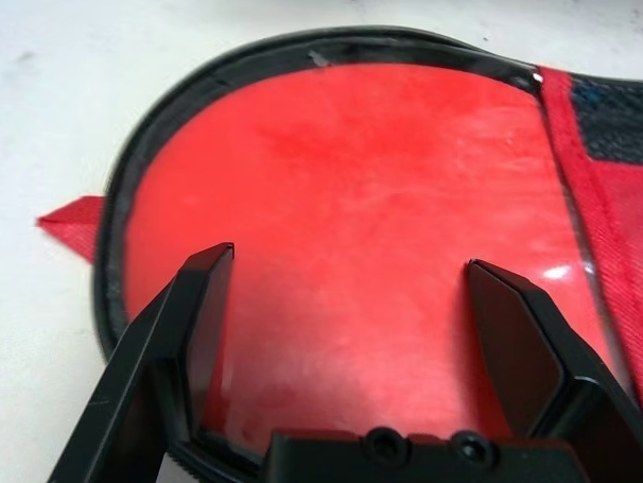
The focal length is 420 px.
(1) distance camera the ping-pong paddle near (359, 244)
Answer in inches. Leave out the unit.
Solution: 5.1
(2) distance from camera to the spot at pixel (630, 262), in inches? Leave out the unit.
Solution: 5.3
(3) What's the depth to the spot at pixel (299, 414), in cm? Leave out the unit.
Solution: 10.9
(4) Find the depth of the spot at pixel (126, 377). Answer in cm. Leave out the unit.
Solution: 7.2
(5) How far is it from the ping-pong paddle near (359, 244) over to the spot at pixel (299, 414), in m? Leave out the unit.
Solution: 0.052
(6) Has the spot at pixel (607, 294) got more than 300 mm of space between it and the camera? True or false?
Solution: false
